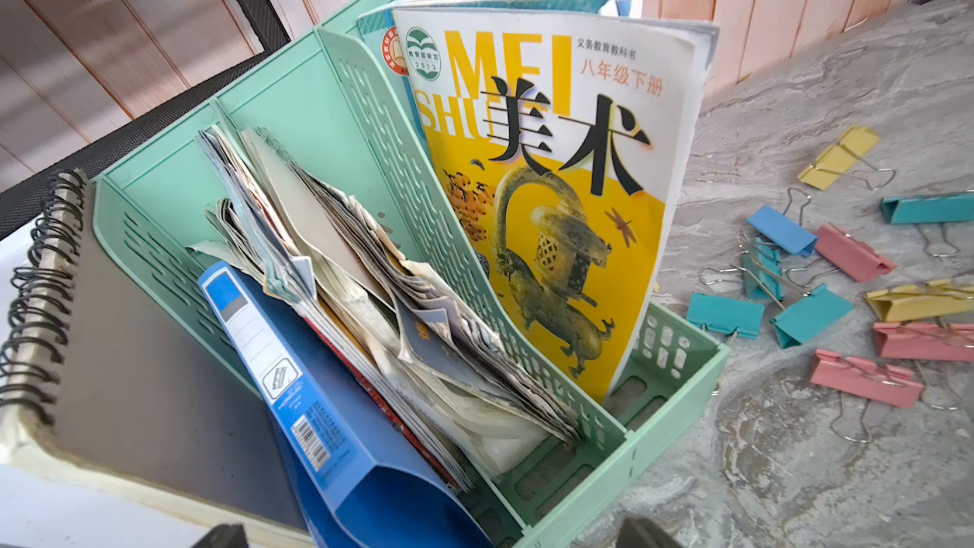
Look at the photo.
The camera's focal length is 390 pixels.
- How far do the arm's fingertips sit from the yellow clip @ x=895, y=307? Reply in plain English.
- 39.4 cm.
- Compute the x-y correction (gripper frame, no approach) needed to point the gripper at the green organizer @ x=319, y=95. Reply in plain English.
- The move is 7.9 cm to the left and 9.0 cm up.
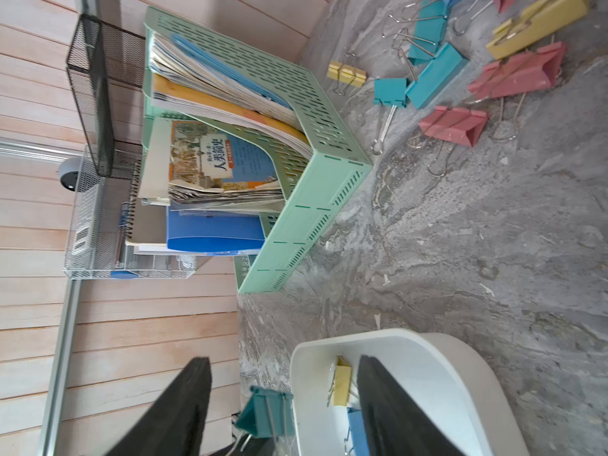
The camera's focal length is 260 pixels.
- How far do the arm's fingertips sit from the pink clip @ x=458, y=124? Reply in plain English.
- 24.2 cm.
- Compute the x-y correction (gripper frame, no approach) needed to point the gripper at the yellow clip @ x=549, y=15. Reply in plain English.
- The move is 18.4 cm to the right and 13.1 cm up.
